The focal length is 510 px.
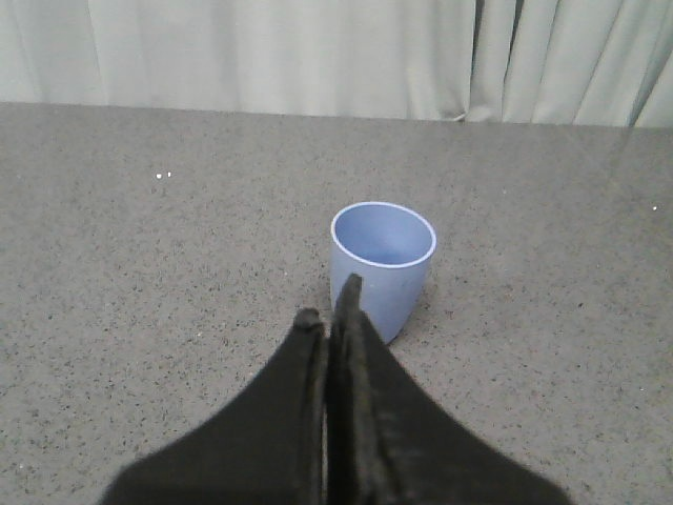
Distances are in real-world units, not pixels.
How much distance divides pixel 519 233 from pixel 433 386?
0.795 ft

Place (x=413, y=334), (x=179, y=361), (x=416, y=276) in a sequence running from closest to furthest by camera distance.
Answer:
(x=416, y=276), (x=179, y=361), (x=413, y=334)

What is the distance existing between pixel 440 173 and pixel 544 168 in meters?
0.149

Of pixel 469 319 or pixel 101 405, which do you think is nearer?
pixel 101 405

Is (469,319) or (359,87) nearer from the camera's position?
(469,319)

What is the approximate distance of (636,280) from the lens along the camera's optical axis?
20.65 inches

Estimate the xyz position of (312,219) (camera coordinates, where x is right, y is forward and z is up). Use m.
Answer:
(-0.027, 0.562, 0.011)

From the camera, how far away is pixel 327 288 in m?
0.478

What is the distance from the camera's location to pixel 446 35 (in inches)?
27.78

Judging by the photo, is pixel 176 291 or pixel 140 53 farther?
pixel 140 53

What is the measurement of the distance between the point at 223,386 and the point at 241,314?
7.3 cm

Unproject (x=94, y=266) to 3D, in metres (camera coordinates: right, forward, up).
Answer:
(-0.224, 0.477, -0.035)

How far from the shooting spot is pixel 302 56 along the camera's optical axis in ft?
2.336

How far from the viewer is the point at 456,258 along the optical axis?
529 millimetres

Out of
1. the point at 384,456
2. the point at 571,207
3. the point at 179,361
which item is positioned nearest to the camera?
the point at 384,456

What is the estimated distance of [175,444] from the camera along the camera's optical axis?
6.5 centimetres

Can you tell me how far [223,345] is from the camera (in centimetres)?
41.8

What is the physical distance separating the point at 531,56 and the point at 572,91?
0.097 metres

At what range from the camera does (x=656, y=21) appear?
73.6 cm

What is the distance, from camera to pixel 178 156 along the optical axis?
0.641m

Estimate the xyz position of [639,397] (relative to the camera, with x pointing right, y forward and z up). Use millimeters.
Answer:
(239, 411, -133)

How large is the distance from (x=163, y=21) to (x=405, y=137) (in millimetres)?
353

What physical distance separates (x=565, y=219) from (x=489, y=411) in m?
0.299
